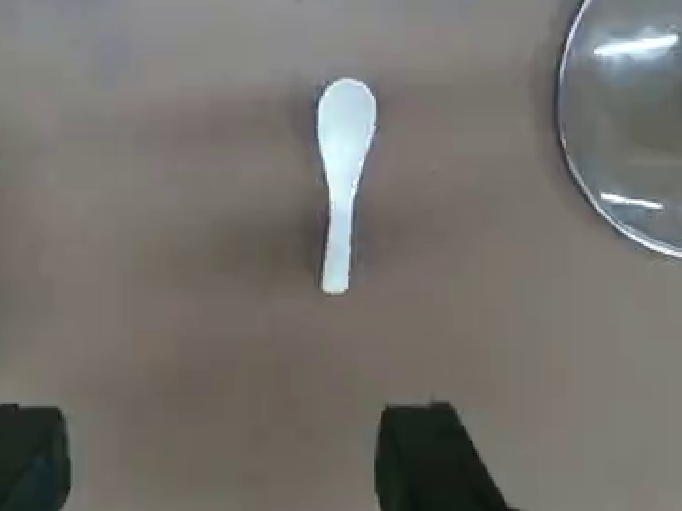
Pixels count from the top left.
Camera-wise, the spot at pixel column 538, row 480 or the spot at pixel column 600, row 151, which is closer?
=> the spot at pixel column 600, row 151
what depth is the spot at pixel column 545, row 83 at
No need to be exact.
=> about 460 mm
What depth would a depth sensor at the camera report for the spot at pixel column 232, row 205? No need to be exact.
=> about 468 mm
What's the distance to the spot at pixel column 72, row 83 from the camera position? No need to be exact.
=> about 432 mm
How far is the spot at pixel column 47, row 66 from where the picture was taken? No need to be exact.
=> about 427 mm
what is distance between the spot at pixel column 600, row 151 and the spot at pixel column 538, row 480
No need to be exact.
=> about 247 mm
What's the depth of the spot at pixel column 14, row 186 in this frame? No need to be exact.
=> about 451 mm
